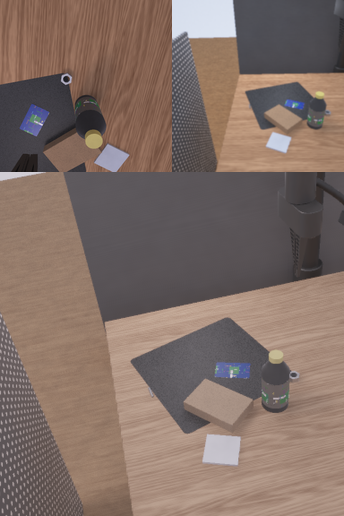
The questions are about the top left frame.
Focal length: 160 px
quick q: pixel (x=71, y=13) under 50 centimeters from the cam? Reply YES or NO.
YES.
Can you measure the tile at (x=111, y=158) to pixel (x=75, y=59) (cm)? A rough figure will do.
30 centimeters.
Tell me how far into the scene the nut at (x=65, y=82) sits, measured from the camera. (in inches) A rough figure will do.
15 inches.
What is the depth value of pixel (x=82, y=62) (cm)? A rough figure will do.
38 centimeters.
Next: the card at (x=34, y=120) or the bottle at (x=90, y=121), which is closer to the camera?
The bottle.
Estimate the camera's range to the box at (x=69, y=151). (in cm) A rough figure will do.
42 centimeters.
